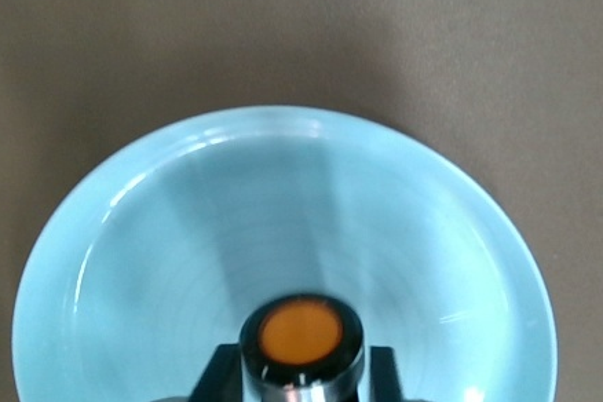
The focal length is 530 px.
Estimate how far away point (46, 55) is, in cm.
17.1
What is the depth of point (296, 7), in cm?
16.8
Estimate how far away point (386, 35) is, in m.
0.170
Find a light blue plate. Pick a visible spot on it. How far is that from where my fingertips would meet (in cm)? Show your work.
Where the fingertips would meet: at (308, 379), depth ≈ 16.4 cm
Light blue plate: at (231, 209), depth ≈ 17.8 cm
Forward = object depth − fingertip depth = 17.8 − 16.4 = 1.4 cm
Right of the fingertips ≈ -2.7 cm
Down from the fingertips ≈ -5.2 cm
Distance = √(forward² + right² + down²) = √(1.4² + (-2.7)² + (-5.2)²) = 6.0 cm
